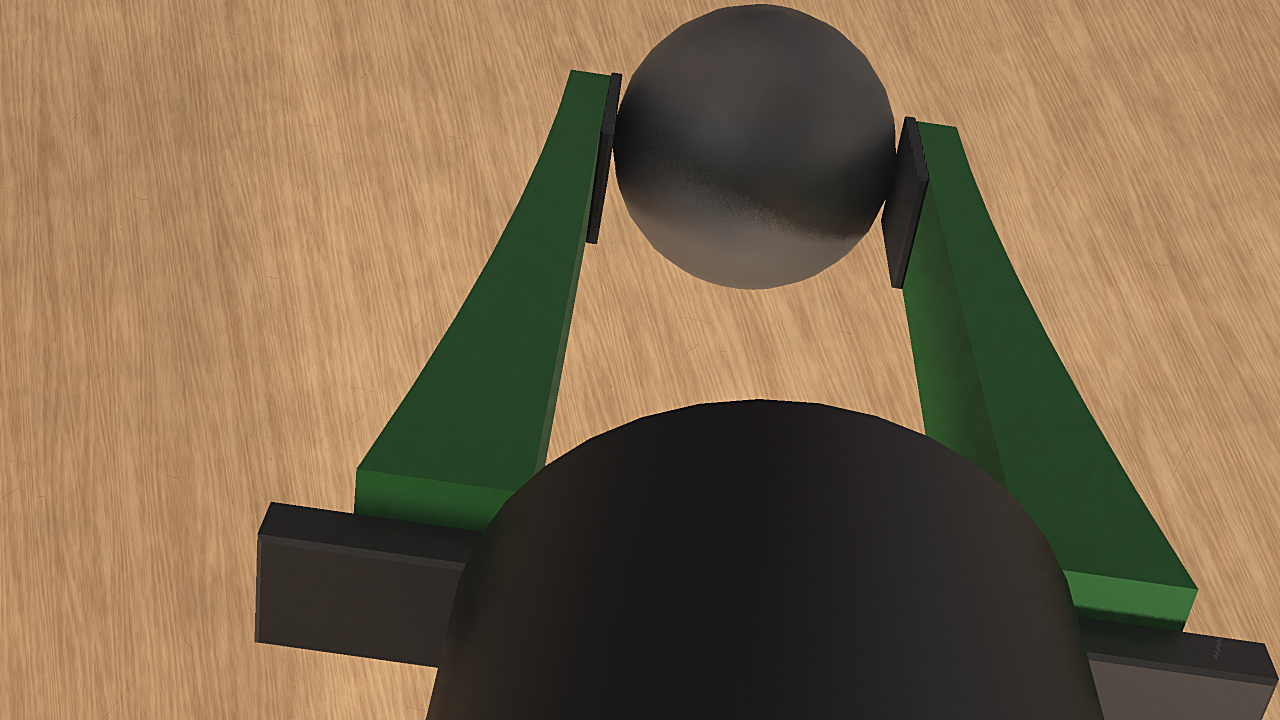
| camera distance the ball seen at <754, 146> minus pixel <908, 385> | -1.19 m |
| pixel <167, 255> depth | 1.51 m |
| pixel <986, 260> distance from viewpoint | 0.21 m |
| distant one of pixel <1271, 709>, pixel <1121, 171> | Pixel <1121, 171> |
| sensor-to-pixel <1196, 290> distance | 1.47 m |
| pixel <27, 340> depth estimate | 1.47 m |
